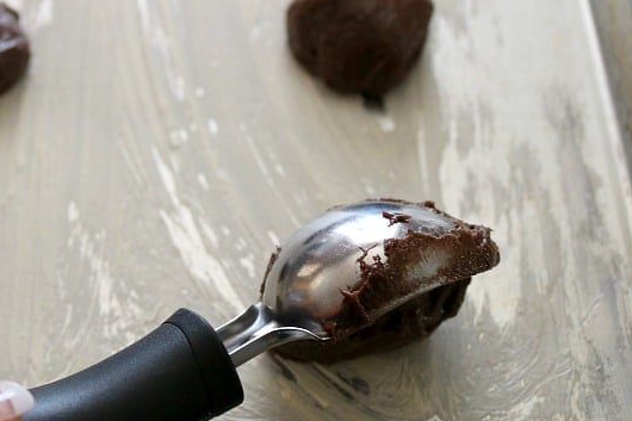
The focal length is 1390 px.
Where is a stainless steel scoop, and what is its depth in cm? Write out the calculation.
Location: (339, 272)
Endpoints: (220, 336), (446, 215)
Size in the image = √((446 - 220)² + (336 - 215)²) = 256 px
True size ≈ 6.9 cm
Distance = focal length · true size / size in the image = 1390 · 6.9 / 256 = 37.5 cm
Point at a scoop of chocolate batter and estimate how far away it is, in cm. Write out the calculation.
Location: (382, 284)
Endpoints: (291, 358), (489, 229)
Size in the image = √((489 - 291)² + (358 - 229)²) = 236 px
True size ≈ 6.3 cm
Distance = focal length · true size / size in the image = 1390 · 6.3 / 236 = 37.1 cm
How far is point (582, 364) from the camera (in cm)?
39.8
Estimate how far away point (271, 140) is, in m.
0.454
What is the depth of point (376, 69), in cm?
45.9
